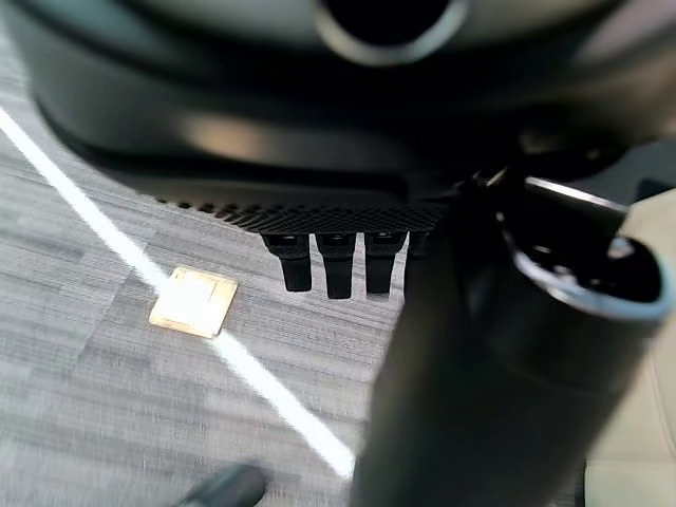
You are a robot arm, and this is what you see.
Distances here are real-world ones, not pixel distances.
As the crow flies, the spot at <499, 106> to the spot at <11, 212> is 90 cm.
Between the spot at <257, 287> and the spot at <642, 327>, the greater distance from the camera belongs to the spot at <257, 287>.
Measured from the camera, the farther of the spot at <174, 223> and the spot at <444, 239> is the spot at <174, 223>.
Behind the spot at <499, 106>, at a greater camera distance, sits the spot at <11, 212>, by 57 cm.
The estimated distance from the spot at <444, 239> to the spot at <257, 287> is 61 cm.
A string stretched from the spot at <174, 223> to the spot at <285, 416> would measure 44 cm.
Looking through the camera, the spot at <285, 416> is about 56 cm away.
